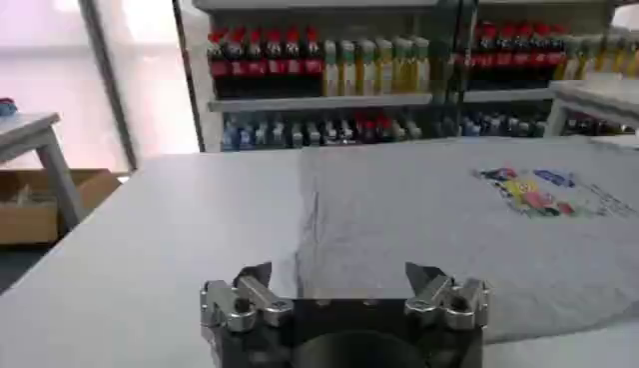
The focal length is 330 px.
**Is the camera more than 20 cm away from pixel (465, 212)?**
yes

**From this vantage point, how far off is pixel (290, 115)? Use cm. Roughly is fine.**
It's about 154 cm away.

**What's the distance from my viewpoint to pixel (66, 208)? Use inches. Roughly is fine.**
Close to 40 in.

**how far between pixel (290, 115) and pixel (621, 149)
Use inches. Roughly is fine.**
Approximately 48 in.

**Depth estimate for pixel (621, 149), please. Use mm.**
About 573 mm from the camera.

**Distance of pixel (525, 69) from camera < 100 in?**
yes

